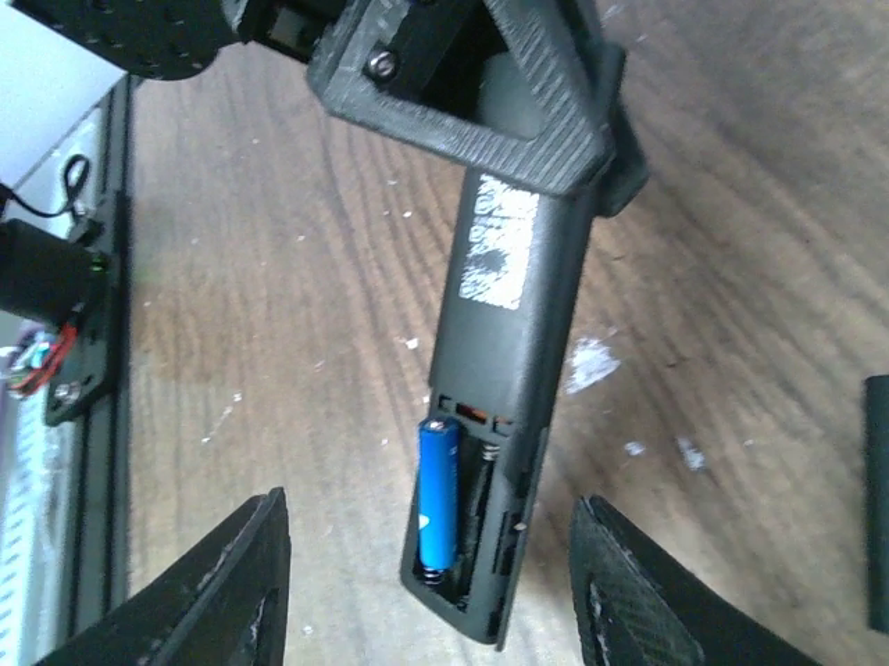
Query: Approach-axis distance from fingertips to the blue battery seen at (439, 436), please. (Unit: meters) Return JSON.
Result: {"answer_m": 0.043}
